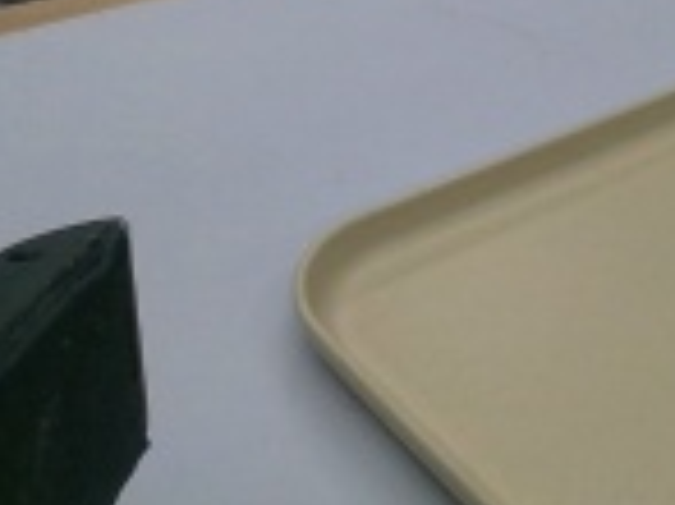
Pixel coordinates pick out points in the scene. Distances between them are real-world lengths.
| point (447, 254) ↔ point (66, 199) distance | 12 cm |
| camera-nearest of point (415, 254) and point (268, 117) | point (415, 254) |
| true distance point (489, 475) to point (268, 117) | 18 cm |
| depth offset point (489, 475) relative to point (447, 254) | -6 cm |
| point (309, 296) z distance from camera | 24 cm |
